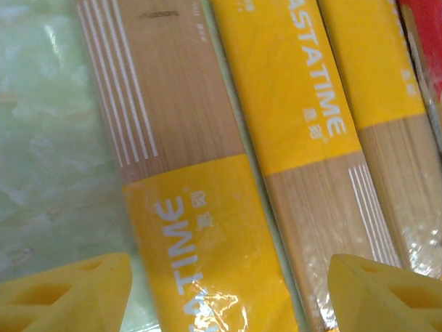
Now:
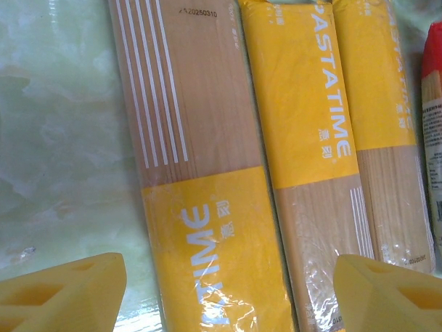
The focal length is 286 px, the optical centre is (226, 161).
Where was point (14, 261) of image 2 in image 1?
[14, 261]
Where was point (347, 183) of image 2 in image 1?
[344, 162]
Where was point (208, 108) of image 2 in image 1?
[176, 103]
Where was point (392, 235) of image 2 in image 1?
[415, 216]
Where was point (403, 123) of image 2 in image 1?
[413, 90]
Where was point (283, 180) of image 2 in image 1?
[269, 166]
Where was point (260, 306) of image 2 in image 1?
[248, 297]
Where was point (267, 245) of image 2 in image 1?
[254, 233]
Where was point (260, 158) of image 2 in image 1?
[242, 146]
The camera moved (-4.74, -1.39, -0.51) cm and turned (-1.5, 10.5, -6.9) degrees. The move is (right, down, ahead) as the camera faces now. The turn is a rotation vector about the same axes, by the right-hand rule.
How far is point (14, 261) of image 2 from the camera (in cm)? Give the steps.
In image 1: (14, 261)
Lens distortion: small
Corrected for the turn = (14, 261) rotated by (1.5, -10.5, 6.9) degrees = (-92, 236)
Parallax in x = -92 − 14 = -106 px
Pixels from centre = -92 − 226 = -318 px
Depth = (focal length × move right − pixels from centre × move ahead) ÷ parallax = (286 × (-4.74) − (-318) × (-0.51)) ÷ (-106) = (-1355.64 − 162.18) ÷ (-106) = -1517.82 ÷ (-106) = 14.3 cm
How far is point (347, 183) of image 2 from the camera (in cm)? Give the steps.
In image 1: (344, 162)
Lens distortion: small
Corrected for the turn = (344, 162) rotated by (1.5, -10.5, 6.9) degrees = (286, 165)
Parallax in x = 286 − 347 = -61 px
Pixels from centre = 286 − 226 = 60 px
Depth = (focal length × move right − pixels from centre × move ahead) ÷ parallax = (286 × (-4.74) − 60 × (-0.51)) ÷ (-61) = (-1355.64 − (-30.6)) ÷ (-61) = -1325.04 ÷ (-61) = 21.7 cm
